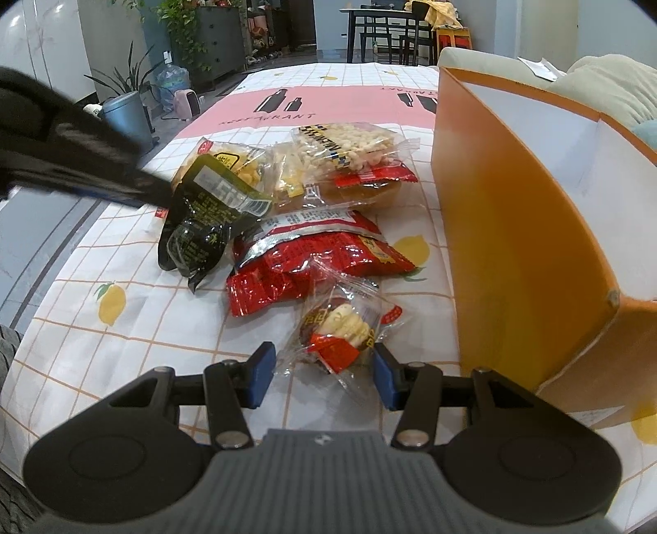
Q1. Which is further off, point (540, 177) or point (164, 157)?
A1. That's point (164, 157).

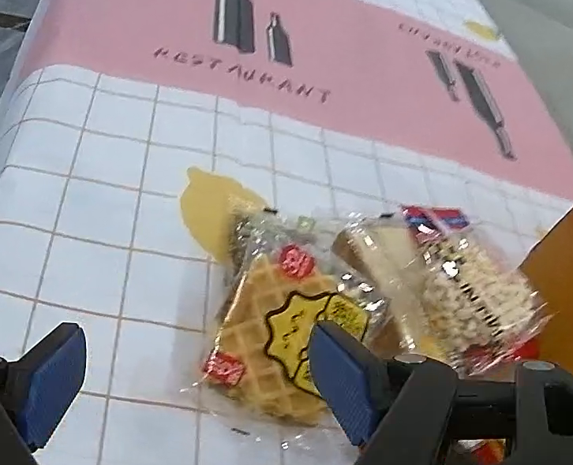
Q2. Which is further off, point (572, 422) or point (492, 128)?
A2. That's point (492, 128).

